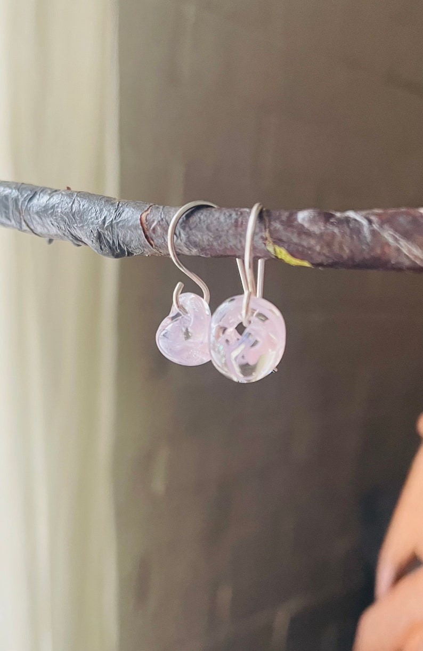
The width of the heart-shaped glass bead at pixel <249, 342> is 0.4 inches.
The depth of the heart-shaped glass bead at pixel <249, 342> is 3.4 inches.
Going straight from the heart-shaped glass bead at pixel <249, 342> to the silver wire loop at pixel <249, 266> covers 0.5 inches.
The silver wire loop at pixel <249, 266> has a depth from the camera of 3.2 inches.
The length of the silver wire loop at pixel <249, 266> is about 0.7 inches.
